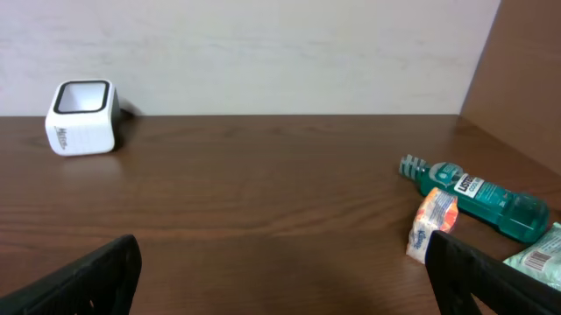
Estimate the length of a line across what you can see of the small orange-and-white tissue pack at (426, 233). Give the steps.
Real size ≈ 8.5 cm
Endpoints: (413, 257), (449, 193)
Apparent size = sqrt((449 - 413)^2 + (257 - 193)^2) = 73 px
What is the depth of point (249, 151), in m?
0.486
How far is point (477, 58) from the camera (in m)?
0.623
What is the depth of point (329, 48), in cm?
56.6
